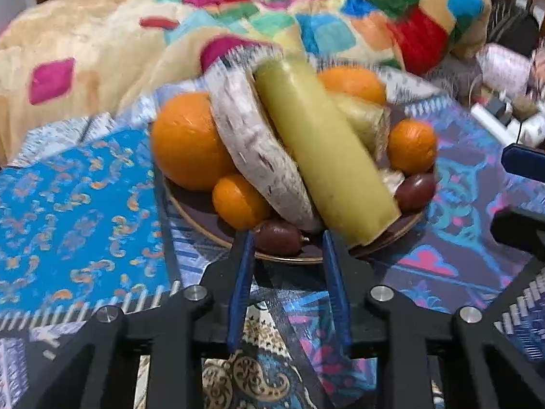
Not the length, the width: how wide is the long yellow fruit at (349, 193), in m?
0.032 meters
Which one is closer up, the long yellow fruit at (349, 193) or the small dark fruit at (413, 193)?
the long yellow fruit
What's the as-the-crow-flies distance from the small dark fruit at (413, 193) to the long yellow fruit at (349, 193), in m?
0.052 meters
